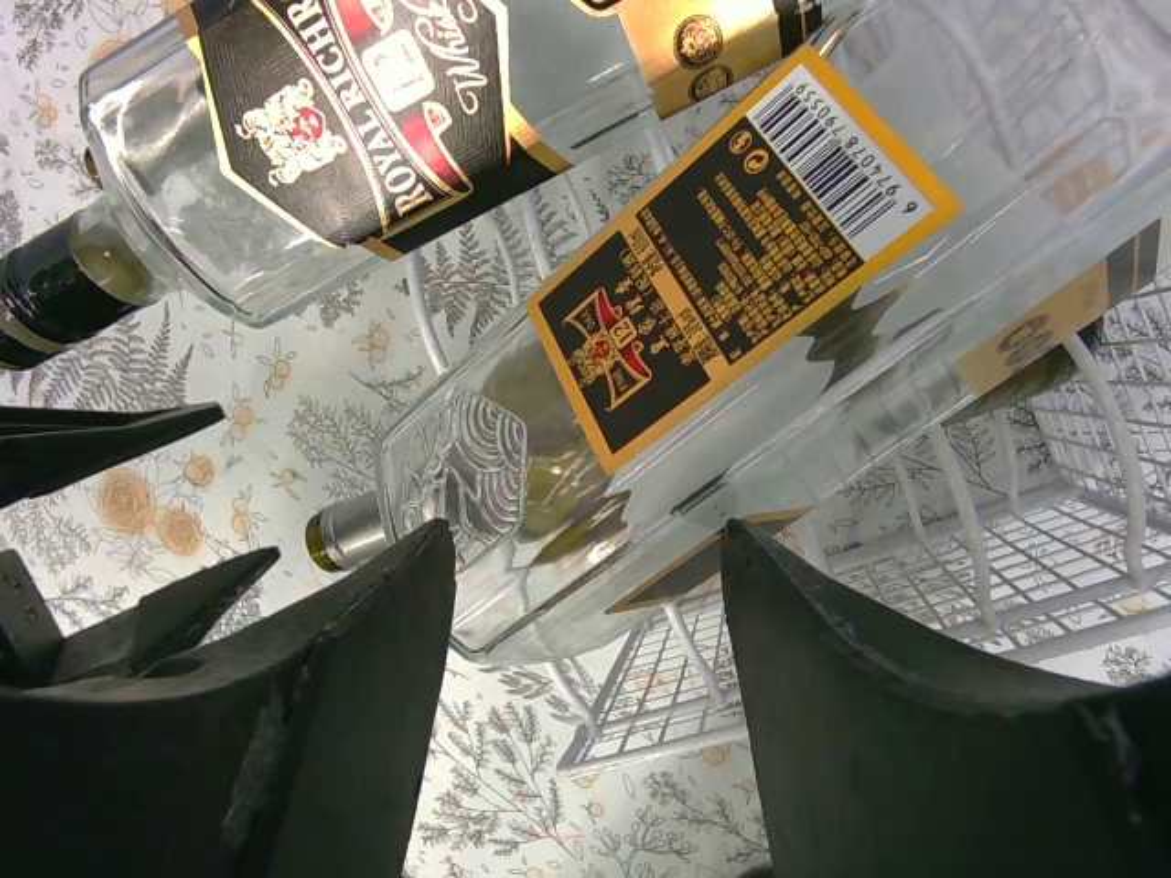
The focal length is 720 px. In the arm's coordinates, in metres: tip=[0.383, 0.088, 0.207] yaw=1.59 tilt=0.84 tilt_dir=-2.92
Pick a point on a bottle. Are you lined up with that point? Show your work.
Bottle: pixel (588, 502)
Where the gripper would land if it went straight down: (584, 540)
Offset right in the picture ≈ 0.002 m
Offset up in the picture ≈ 0.009 m
Picture right, in the arm's axes = (cos(yaw), sin(yaw)) = (cos(1.59), sin(1.59)) = (-0.019, 1.000)
Picture up, in the arm's axes = (-sin(yaw), cos(yaw)) = (-1.000, -0.019)
Move = offset right · picture right + offset up · picture up = 0.002 · (-0.019, 1.000) + 0.009 · (-1.000, -0.019) = (-0.009, 0.002) m
New position = tip + move = (0.383, 0.088) + (-0.009, 0.002) = (0.374, 0.090) m
Distance to move = √((-0.009)² + 0.002²) = 0.009 m
Lined up (within 0.02 m)? 0.009 < 0.02, so yes
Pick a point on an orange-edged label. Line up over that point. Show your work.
Orange-edged label: pixel (798, 196)
Where the gripper would land if it went straight down: (584, 540)
Offset right in the picture ≈ 0.042 m
Offset up in the picture ≈ 0.063 m
Picture right, in the arm's axes = (cos(yaw), sin(yaw)) = (cos(1.59), sin(1.59)) = (-0.019, 1.000)
Picture up, in the arm's axes = (-sin(yaw), cos(yaw)) = (-1.000, -0.019)
Move = offset right · picture right + offset up · picture up = 0.042 · (-0.019, 1.000) + 0.063 · (-1.000, -0.019) = (-0.064, 0.041) m
New position = tip + move = (0.383, 0.088) + (-0.064, 0.041) = (0.319, 0.129) m
Distance to move = √((-0.064)² + 0.041²) = 0.076 m
Lined up to begin with (within 0.02 m)? 0.076 ≥ 0.02, so no
